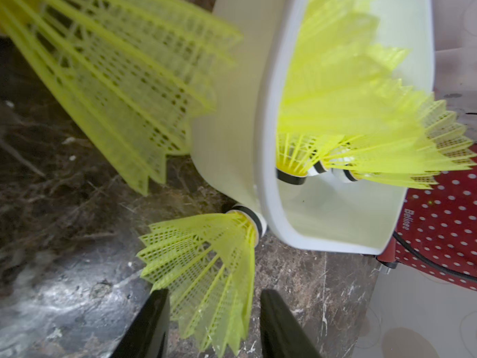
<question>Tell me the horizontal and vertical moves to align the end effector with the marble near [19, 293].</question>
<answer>To point right at the marble near [19, 293], I need to shift 76mm to the left and 8mm up.</answer>
